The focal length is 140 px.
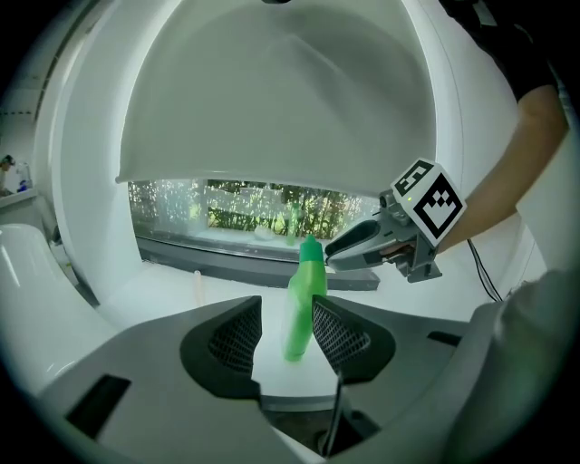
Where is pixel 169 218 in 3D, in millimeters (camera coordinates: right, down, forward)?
(-594, -60, 549)

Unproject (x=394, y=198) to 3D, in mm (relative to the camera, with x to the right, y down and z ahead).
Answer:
(141, -44, 156)

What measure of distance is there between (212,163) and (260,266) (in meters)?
0.309

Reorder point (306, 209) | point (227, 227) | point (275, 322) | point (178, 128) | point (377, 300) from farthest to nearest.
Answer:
point (227, 227)
point (306, 209)
point (377, 300)
point (275, 322)
point (178, 128)

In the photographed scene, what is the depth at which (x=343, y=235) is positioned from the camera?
0.734ft

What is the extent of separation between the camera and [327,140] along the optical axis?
0.192 meters

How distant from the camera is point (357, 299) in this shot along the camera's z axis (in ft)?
1.206

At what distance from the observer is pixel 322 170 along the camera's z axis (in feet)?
0.684

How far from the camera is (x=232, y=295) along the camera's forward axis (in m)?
0.342

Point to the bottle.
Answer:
(304, 300)

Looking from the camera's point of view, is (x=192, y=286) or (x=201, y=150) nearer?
(x=201, y=150)

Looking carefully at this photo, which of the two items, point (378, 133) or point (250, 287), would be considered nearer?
point (378, 133)

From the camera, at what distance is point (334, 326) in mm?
71

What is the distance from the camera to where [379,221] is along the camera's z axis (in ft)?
0.574

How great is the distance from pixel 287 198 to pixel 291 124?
0.448 metres

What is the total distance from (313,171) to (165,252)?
54.9 cm

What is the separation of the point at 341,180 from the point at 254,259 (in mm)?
351

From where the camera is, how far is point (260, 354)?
21.7cm
